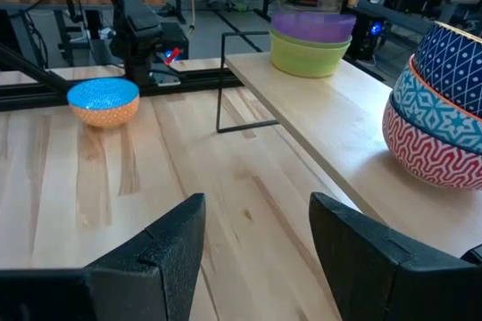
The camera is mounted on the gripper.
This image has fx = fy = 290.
Depth-wise, along the approach, the green bowl at (306, 61) lies in front of the fingers by 32.0 centimeters.
In the gripper's frame, the green bowl at (306, 61) sits relative to its pointing line, up or down, at 4.2 centimeters up.
Centering the tool tip on the green bowl at (306, 61) calls for a sideways translation of 8.3 centimeters to the right.
